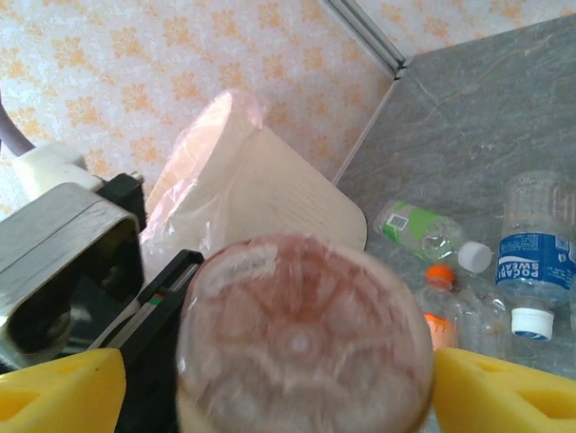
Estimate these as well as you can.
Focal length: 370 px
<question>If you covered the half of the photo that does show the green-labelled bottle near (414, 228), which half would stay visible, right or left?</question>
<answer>left</answer>
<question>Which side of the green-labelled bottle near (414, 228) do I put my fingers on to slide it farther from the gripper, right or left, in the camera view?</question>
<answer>left</answer>
